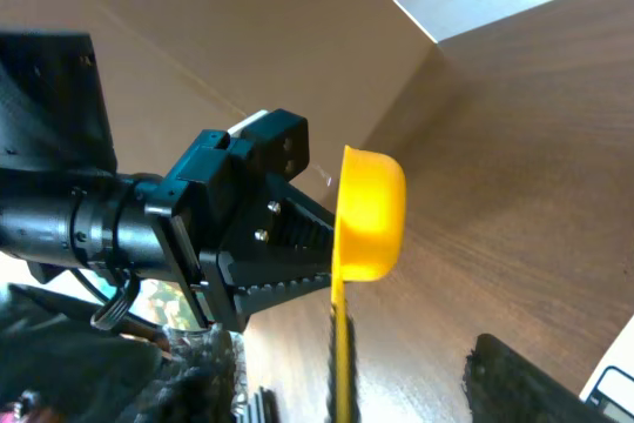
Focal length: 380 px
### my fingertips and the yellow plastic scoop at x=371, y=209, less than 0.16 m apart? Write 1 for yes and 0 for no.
1

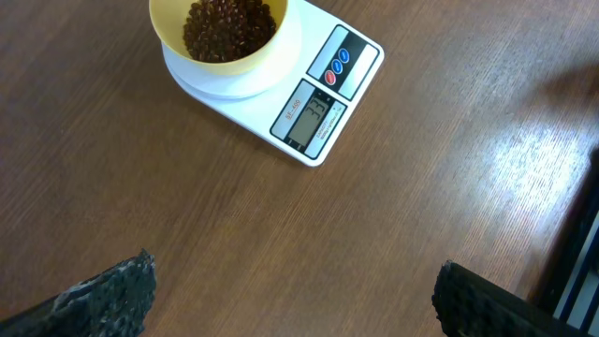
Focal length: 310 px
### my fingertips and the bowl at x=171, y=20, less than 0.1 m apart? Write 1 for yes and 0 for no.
0

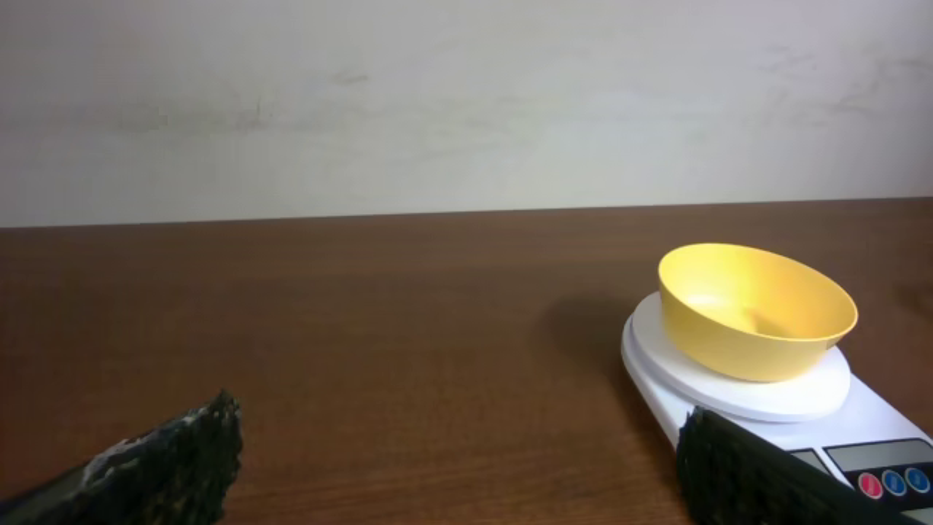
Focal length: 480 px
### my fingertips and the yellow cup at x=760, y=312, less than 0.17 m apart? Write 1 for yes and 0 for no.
0

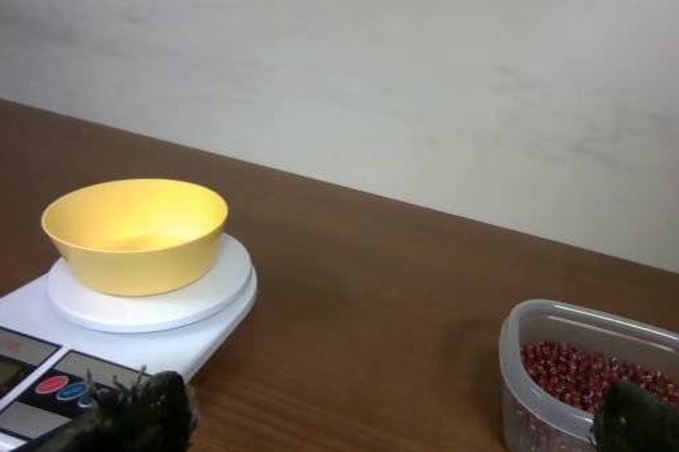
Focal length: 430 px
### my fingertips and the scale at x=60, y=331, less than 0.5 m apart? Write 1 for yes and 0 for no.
1

